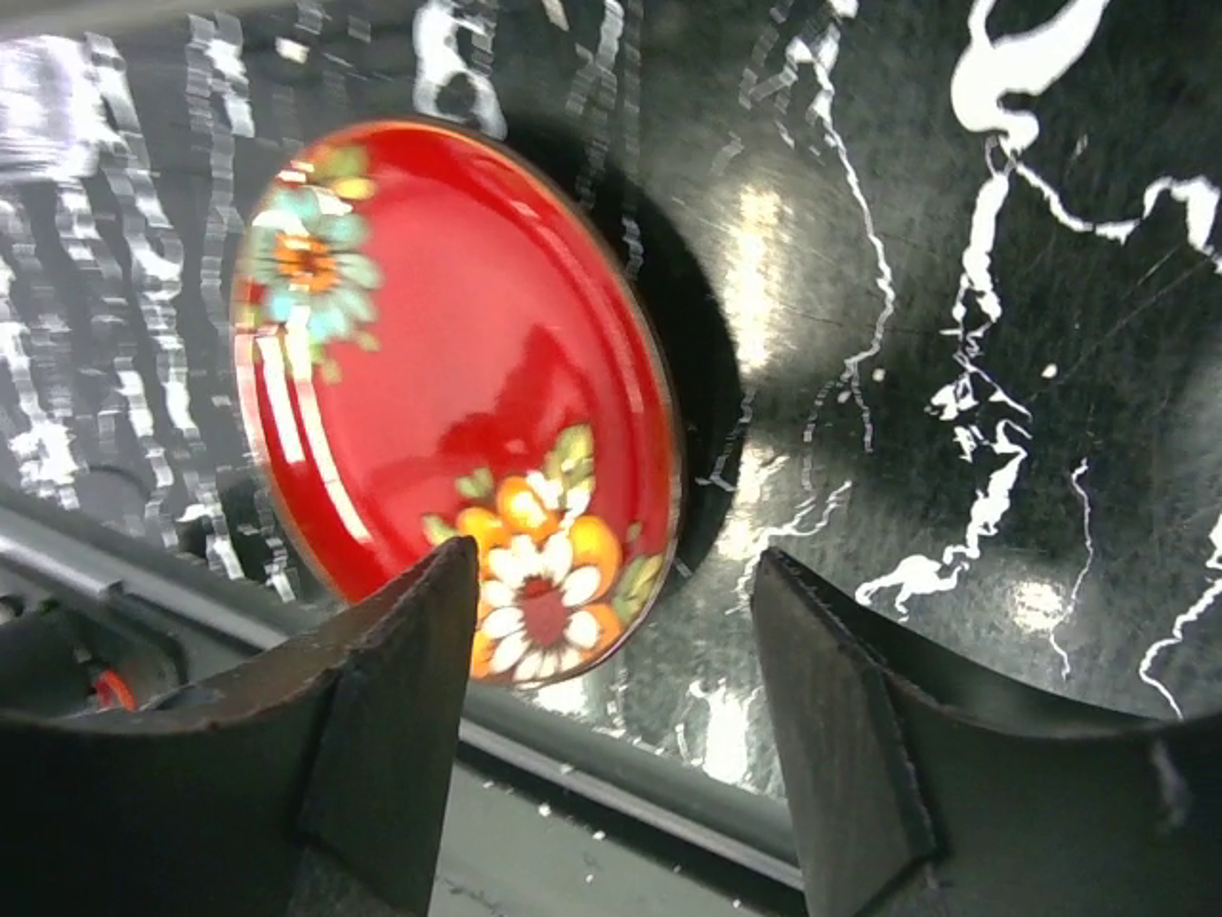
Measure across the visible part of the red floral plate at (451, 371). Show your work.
True size ≈ 15.3 cm
Opposite edges: (336, 136), (580, 671)
Size in the image = √((580 − 336)² + (671 − 136)²) = 588 px
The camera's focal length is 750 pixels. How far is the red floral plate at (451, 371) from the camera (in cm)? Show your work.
Distance from the camera = focal length × true size ÷ size in the image = 750 × 15.3 ÷ 588 = 19.5 cm
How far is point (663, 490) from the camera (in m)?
0.17
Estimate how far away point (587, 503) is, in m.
0.20
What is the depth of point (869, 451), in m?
0.16
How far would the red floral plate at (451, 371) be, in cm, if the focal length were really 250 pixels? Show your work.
Distance from the camera = focal length × true size ÷ size in the image = 250 × 15.3 ÷ 588 = 6.5 cm
